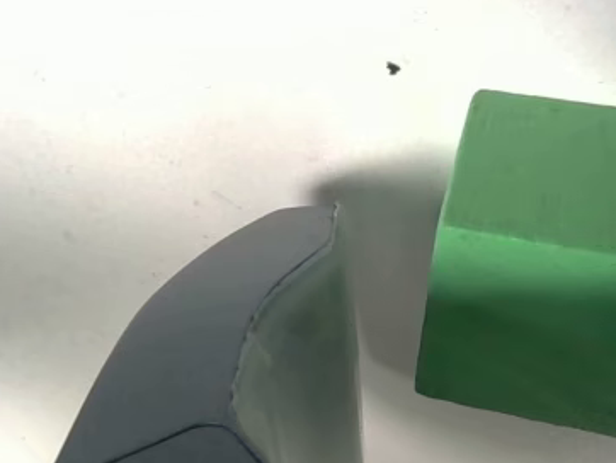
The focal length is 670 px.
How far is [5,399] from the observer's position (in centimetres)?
25.9

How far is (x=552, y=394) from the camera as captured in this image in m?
0.100

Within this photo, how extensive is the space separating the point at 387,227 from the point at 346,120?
2.7cm

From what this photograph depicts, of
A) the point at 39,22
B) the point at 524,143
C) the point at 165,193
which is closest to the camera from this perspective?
the point at 524,143

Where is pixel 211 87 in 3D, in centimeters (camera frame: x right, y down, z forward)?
(-1.9, -2.9, 13.7)

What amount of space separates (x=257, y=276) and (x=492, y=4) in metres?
0.058

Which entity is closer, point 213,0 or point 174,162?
point 213,0

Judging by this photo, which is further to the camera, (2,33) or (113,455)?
(2,33)

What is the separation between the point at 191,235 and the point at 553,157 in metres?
0.094

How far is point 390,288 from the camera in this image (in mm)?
157

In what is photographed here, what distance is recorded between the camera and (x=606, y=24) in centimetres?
10.5

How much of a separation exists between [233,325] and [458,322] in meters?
0.033

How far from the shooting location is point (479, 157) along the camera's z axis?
0.103 meters

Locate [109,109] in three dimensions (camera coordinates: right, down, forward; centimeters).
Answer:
(-4.3, -2.6, 14.9)

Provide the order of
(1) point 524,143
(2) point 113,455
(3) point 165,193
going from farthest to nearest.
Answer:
(3) point 165,193
(1) point 524,143
(2) point 113,455

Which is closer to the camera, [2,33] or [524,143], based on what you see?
[524,143]

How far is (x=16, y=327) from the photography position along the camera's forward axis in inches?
8.71

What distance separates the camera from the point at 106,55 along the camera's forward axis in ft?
0.458

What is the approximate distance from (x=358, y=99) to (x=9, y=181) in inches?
3.89

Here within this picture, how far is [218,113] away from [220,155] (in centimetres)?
1.1

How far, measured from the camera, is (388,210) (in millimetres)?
142

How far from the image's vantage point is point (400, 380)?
17.8 cm

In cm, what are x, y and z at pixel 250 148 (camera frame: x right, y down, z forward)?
(-1.2, -1.7, 14.4)
